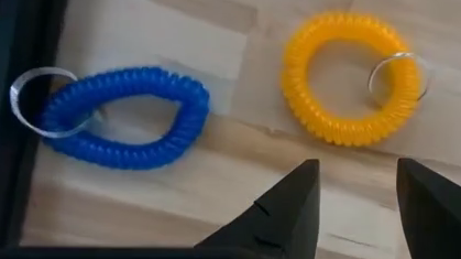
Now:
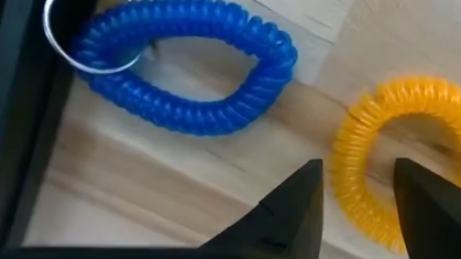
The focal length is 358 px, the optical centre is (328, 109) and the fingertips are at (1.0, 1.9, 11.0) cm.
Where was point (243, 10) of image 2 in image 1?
[163, 70]
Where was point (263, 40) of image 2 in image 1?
[181, 88]
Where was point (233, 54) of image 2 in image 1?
[163, 104]
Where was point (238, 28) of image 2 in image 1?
[160, 83]
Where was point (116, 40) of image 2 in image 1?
[70, 109]
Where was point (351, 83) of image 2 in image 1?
[257, 107]
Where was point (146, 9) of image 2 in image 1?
[90, 82]
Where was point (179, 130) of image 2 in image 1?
[130, 169]
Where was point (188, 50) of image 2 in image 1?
[128, 107]
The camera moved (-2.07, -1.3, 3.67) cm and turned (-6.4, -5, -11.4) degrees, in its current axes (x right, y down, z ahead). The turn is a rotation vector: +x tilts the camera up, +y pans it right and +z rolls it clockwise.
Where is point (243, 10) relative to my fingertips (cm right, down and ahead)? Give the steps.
Match in image 1: (163, 70)
Lens distortion: small
With the camera's turn undone = (163, 70) rotated by (6.4, 5, 11.4) degrees = (211, 2)
Parallax in x = 211 - 243 = -32 px
Pixels from centre = 211 - 328 = -117 px
Depth = (focal length * move right - pixels from centre * move ahead) / parallax = (358 * (-2.07) - (-117) * 3.67) / (-32) = (-741.06 - (-429.39)) / (-32) = -311.67 / (-32) = 9.7 cm
Right of the camera = (x - centre x) * depth / focal length = (243 - 328) * 9.7 / 358 = -2.3 cm
Down from the camera = (y - centre y) * depth / focal length = (10 - 109) * 9.7 / 358 = -2.7 cm
From the fingertips = (right, down, depth) - fingertips = (-2.3, -2.7, 9.7) - (1.0, 1.9, 11.0) = (-3.3, -4.6, -1.3) cm
Between the fingers? no
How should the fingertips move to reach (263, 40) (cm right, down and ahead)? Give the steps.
Match in image 1: (181, 88)
Lens distortion: small
With the camera's turn undone = (181, 88) rotated by (6.4, 5, 11.4) degrees = (225, 24)
Parallax in x = 225 - 263 = -38 px
Pixels from centre = 225 - 328 = -103 px
Depth = (focal length * move right - pixels from centre * move ahead) / parallax = (358 * (-2.07) - (-103) * 3.67) / (-38) = (-741.06 - (-378.01)) / (-38) = -363.05 / (-38) = 9.6 cm
Right of the camera = (x - centre x) * depth / focal length = (263 - 328) * 9.6 / 358 = -1.7 cm
Down from the camera = (y - centre y) * depth / focal length = (40 - 109) * 9.6 / 358 = -1.9 cm
From the fingertips = (right, down, depth) - fingertips = (-1.7, -1.9, 9.6) - (1.0, 1.9, 11.0) = (-2.7, -3.8, -1.4) cm
Between the fingers? no
